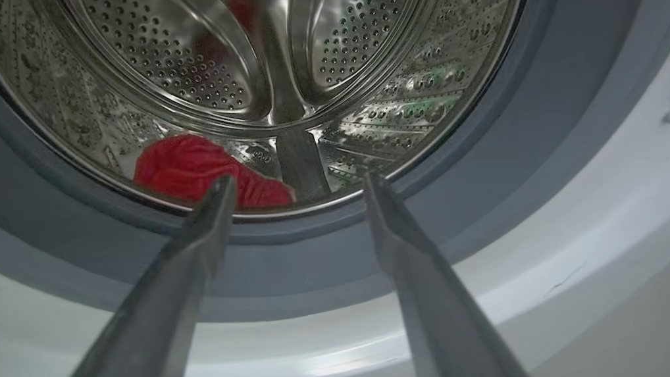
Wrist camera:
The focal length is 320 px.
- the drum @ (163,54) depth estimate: 422mm.
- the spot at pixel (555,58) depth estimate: 171mm.
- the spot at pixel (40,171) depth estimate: 184mm.
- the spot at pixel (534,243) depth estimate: 246mm.
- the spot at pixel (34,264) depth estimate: 164mm.
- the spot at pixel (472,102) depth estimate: 227mm.
